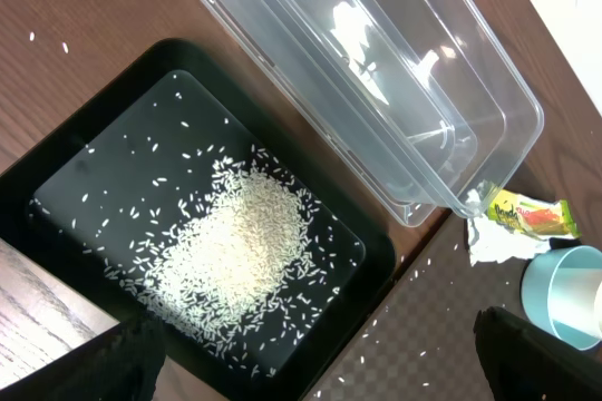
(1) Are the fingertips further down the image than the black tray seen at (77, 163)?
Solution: Yes.
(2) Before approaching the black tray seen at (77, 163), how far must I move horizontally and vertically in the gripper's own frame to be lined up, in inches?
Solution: It's 7 inches left and 1 inch down.
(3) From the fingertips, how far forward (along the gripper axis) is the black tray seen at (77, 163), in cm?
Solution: The black tray seen at (77, 163): 19 centimetres.
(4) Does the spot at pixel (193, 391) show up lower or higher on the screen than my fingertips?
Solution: In the image, the spot at pixel (193, 391) appears lower than the fingertips.
